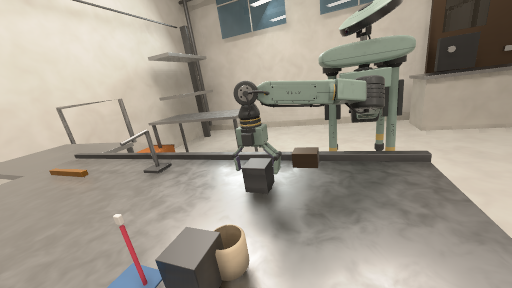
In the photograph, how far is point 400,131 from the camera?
3.526 m

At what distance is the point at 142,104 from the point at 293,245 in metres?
4.191

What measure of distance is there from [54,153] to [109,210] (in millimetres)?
1846

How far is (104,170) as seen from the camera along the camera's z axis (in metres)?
1.088

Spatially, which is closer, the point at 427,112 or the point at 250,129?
the point at 250,129

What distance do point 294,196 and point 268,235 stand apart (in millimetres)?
170

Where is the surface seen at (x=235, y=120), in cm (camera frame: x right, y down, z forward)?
(-27.9, -32.0, 270.3)

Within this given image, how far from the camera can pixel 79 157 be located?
4.638ft

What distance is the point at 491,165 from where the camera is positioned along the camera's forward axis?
2115 mm

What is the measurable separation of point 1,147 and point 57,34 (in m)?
1.583

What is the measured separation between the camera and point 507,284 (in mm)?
301

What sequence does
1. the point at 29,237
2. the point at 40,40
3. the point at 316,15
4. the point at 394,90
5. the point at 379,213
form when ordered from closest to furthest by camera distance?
the point at 379,213 → the point at 29,237 → the point at 394,90 → the point at 40,40 → the point at 316,15

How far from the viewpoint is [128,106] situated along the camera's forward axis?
355.6cm

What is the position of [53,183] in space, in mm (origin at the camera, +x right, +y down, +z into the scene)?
(-1025, 200, 1005)

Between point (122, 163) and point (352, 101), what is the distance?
48.74 inches

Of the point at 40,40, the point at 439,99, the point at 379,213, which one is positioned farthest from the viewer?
the point at 439,99

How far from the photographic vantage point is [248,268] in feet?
1.276

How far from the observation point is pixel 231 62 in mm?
5149

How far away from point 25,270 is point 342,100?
2.910 ft

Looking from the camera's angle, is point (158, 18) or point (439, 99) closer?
point (439, 99)

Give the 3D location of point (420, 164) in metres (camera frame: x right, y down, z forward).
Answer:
(0.559, 0.070, 0.674)

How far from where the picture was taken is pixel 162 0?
4322 millimetres
